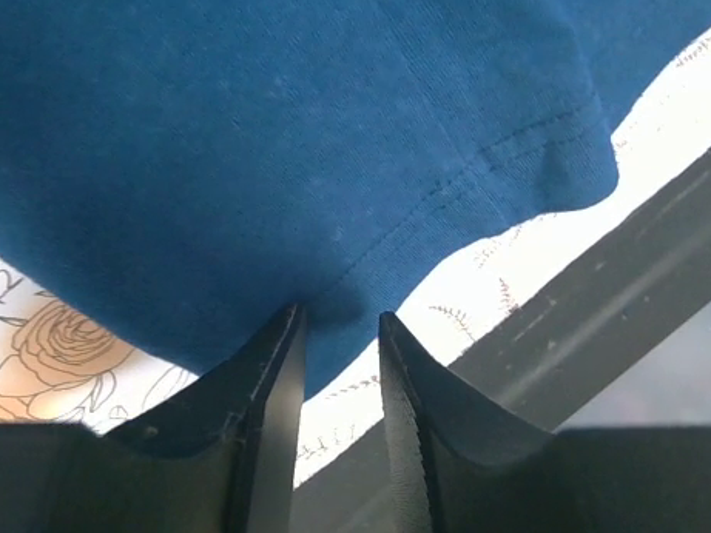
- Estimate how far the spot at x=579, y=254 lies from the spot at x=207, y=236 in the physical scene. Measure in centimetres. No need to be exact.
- About 14 centimetres apart.
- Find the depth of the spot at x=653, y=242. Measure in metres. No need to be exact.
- Estimated at 0.24 metres.
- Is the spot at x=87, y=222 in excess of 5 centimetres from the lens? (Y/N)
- Y
